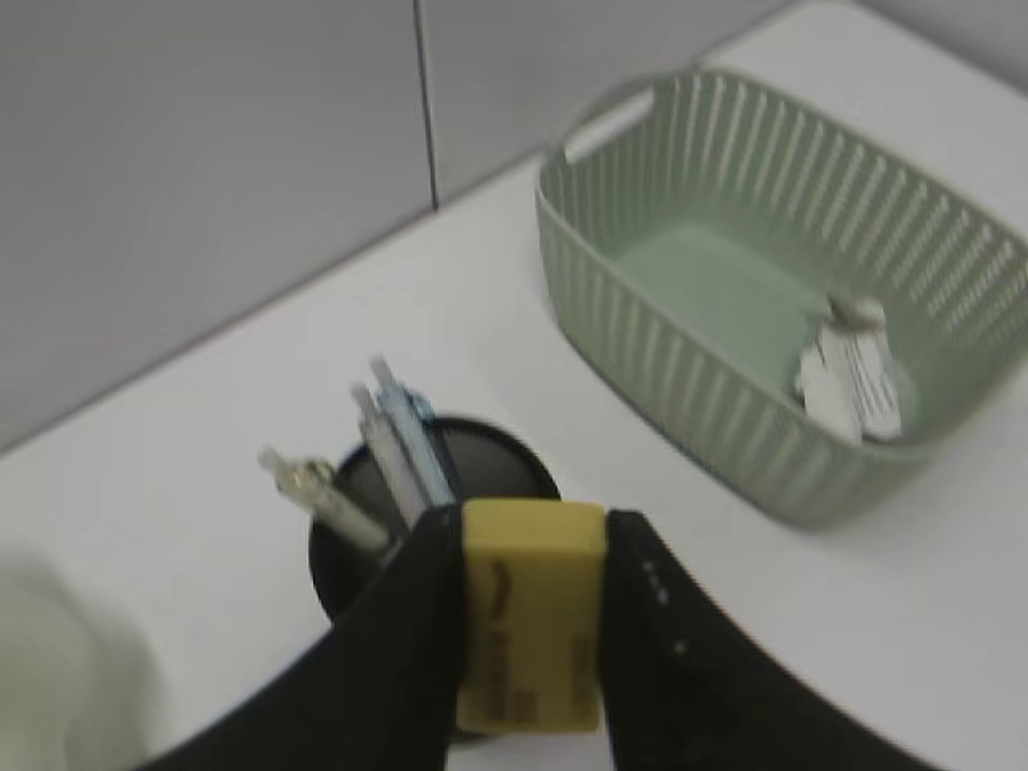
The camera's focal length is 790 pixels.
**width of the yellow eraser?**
0.018 meters.

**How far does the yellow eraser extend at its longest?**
0.033 meters.

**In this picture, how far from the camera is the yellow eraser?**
0.104 meters.

